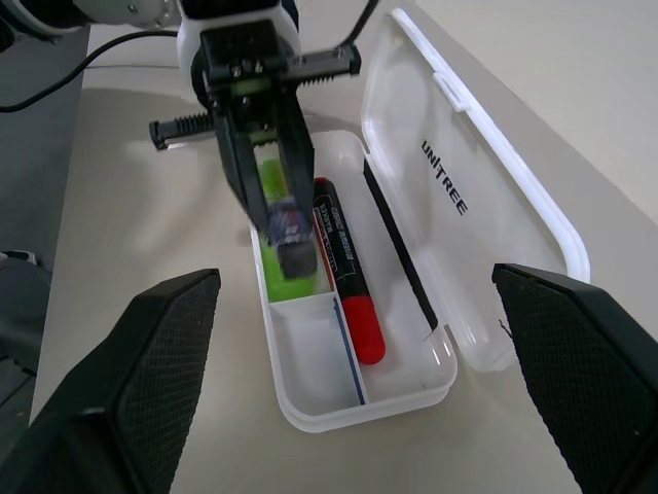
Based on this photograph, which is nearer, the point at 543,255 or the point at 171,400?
the point at 171,400

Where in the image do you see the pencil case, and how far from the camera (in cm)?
(442, 222), 20.9 cm

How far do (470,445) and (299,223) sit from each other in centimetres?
12.2

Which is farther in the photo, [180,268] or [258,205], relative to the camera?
[180,268]

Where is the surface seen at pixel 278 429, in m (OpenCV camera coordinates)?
(-0.021, 0.082, 0.180)

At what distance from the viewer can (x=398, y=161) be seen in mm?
250

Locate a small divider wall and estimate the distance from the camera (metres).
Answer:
(303, 301), 0.212 metres

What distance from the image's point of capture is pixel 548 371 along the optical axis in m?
0.079

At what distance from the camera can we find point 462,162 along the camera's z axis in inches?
7.08

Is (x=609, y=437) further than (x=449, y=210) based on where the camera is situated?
No

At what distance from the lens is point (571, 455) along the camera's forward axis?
0.235 feet

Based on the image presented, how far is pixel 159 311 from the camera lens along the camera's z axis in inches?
2.81

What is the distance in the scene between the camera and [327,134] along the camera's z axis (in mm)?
304

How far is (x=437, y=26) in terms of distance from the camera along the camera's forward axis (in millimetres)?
442

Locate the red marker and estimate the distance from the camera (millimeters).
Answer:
[344,272], 215 millimeters

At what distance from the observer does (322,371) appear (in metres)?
0.196

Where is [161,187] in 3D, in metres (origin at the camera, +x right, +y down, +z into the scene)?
(-0.111, -0.040, 0.275)

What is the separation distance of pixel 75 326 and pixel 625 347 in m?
0.232

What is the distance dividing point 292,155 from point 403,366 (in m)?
0.113

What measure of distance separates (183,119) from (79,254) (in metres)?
0.114
